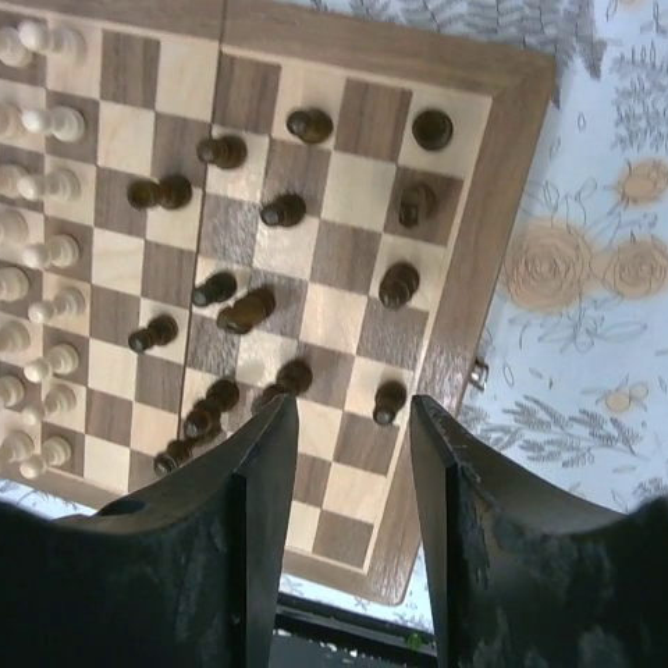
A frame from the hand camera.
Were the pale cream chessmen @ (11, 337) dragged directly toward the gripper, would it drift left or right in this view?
right
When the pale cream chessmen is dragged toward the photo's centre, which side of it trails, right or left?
left
